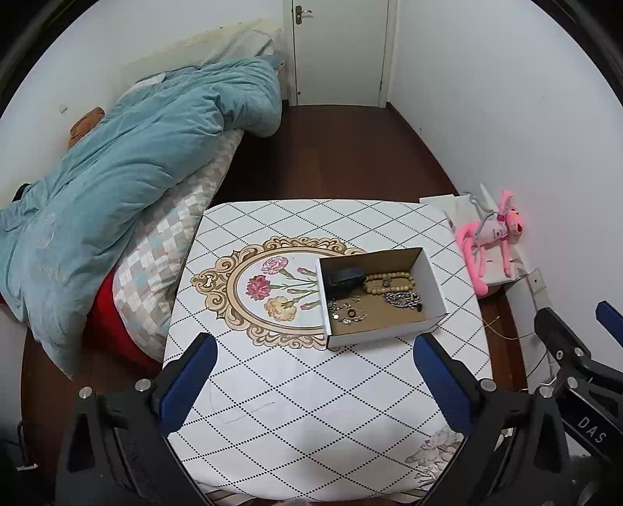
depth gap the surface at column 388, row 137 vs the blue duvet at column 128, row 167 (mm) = 1195
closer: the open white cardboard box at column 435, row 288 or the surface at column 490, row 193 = open white cardboard box at column 435, row 288
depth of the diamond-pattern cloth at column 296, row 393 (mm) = 311
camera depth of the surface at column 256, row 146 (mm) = 1468
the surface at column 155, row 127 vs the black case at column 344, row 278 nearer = black case at column 344, row 278
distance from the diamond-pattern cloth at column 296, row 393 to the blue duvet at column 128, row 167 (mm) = 538
